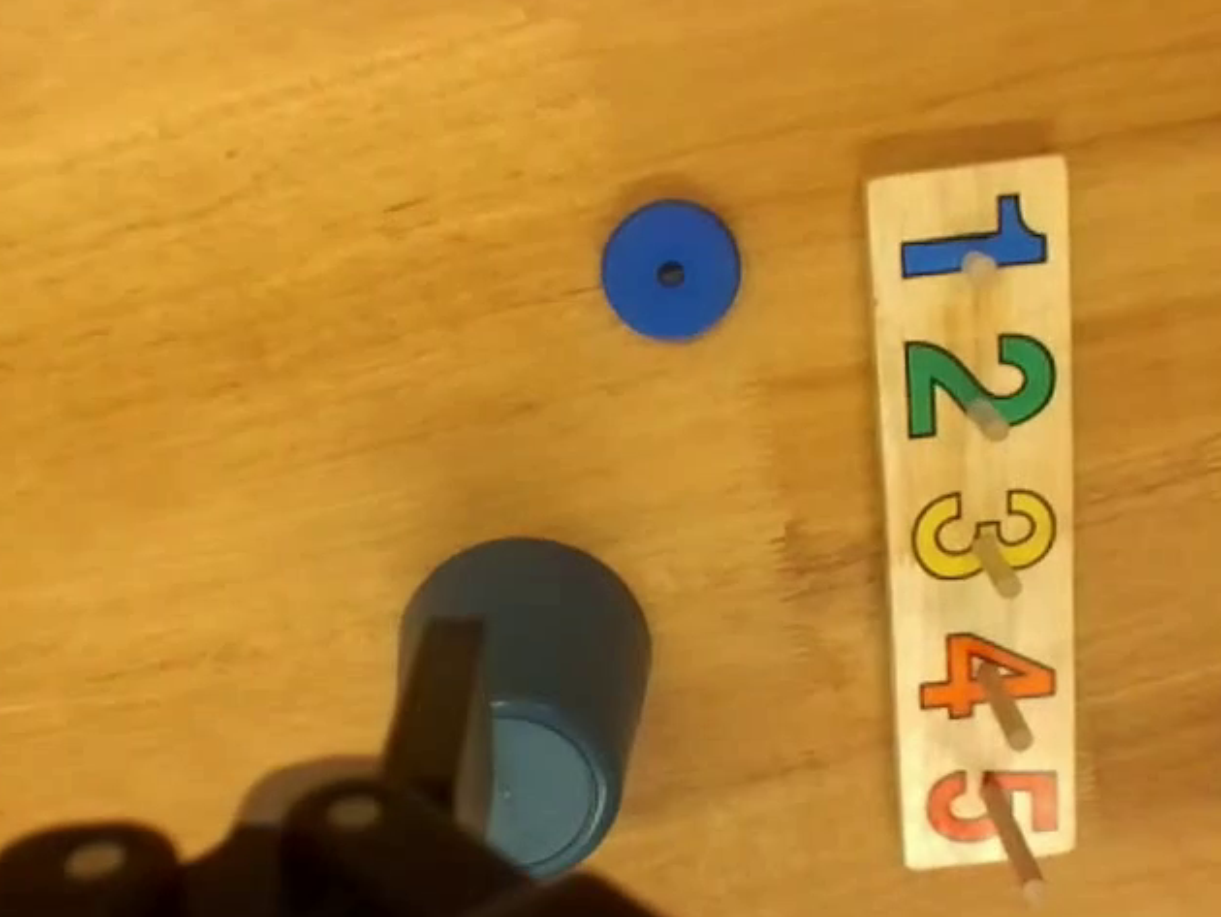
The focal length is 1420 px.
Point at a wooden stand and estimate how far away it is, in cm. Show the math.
Pixel: (970, 466)
Opposite edges: (966, 166), (981, 862)
Span in pixels = √((981 - 966)² + (862 - 166)²) = 696 px
Actual span ≈ 21.7 cm
Depth = focal length · actual span / span in pixels = 1420 · 21.7 / 696 = 44.3 cm
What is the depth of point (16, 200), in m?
0.391
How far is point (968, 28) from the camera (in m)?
0.375
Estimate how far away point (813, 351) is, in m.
0.404
